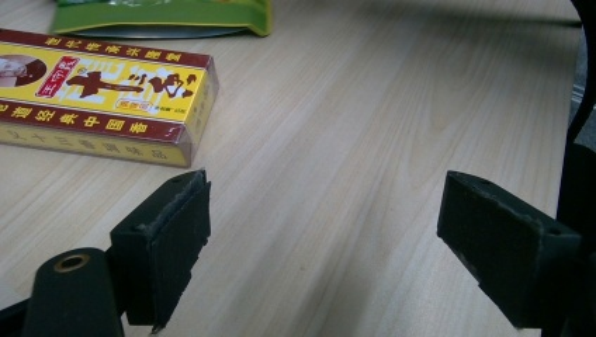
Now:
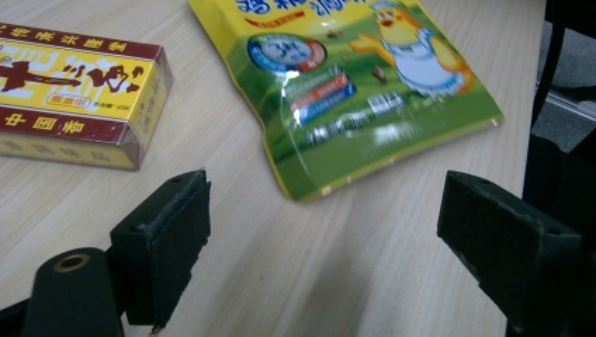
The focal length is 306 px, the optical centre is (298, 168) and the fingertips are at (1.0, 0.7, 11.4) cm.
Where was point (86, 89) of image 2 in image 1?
[148, 94]
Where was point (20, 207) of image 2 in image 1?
[91, 197]
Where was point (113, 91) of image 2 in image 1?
[170, 97]
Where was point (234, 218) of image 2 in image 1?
[276, 212]
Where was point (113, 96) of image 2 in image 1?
[170, 100]
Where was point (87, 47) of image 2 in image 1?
[148, 58]
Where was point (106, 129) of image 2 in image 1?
[165, 130]
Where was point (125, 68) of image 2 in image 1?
[181, 75]
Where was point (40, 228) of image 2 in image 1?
[108, 216]
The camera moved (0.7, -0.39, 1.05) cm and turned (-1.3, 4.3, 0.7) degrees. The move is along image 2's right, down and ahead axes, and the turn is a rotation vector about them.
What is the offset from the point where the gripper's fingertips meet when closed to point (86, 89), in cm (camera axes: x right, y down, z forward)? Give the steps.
Match in image 1: (148, 94)
Lens distortion: small
Corrected for the turn = (148, 94) rotated by (1.3, -4.3, -0.7) degrees = (116, 85)
Shift in x = 116 - 86 = 30 px
Pixels from centre = 116 - 298 = -182 px
Depth = (focal length × move right - pixels from centre × move ahead) / shift = (306 × 0.7 - (-182) × 1.05) / 30 = (214.2 - (-191.1)) / 30 = 405.3 / 30 = 13.5 cm
Right of the camera = (x - centre x) × depth / focal length = (86 - 298) × 13.5 / 306 = -9.4 cm
Down from the camera = (y - centre y) × depth / focal length = (89 - 168) × 13.5 / 306 = -3.5 cm
Offset = (right, down, depth) - fingertips = (-9.4, -3.5, 13.5) - (1.0, 0.7, 11.4) = (-10.4, -4.2, 2.1) cm
Would closing now pinch that exact spot? no
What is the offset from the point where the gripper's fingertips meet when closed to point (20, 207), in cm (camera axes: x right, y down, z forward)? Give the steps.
Match in image 1: (91, 197)
Lens distortion: small
Corrected for the turn = (91, 197) rotated by (1.3, -4.3, -0.7) degrees = (57, 194)
Shift in x = 57 - 20 = 37 px
Pixels from centre = 57 - 298 = -241 px
Depth = (focal length × move right - pixels from centre × move ahead) / shift = (306 × 0.7 - (-241) × 1.05) / 37 = (214.2 - (-253.05)) / 37 = 467.25 / 37 = 12.6 cm
Right of the camera ≈ -11.6 cm
Down from the camera ≈ 1.6 cm
Offset = (right, down, depth) - fingertips = (-11.6, 1.6, 12.6) - (1.0, 0.7, 11.4) = (-12.6, 0.9, 1.2) cm
Would closing now pinch that exact spot? no
